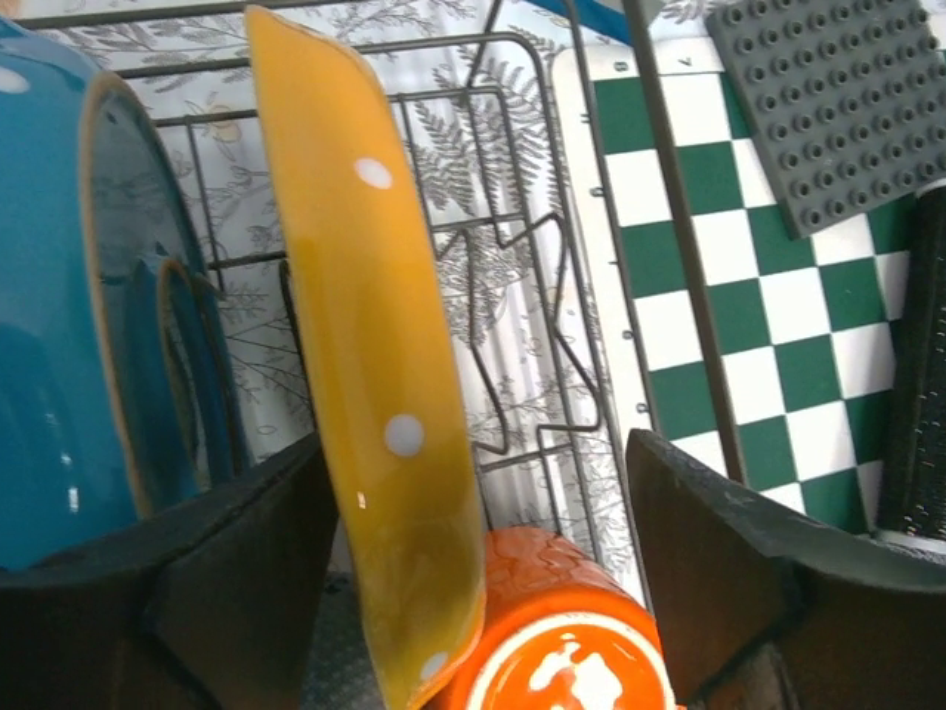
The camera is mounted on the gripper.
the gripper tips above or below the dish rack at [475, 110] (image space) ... Below.
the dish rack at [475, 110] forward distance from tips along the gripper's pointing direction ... 21 cm.
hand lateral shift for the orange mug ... 3 cm to the right.
